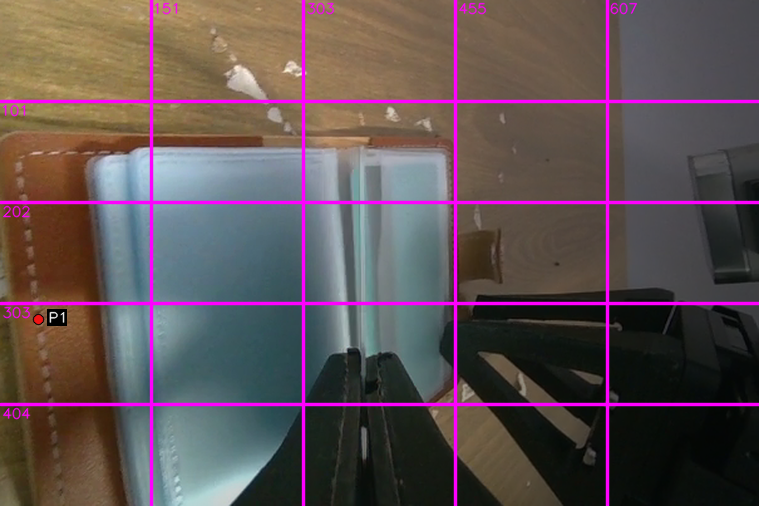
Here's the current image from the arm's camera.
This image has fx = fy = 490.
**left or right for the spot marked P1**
Going by the photo, left.

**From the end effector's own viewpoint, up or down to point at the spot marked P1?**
It has to go up to point at the spot marked P1.

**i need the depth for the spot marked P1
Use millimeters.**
86 millimetres or so.

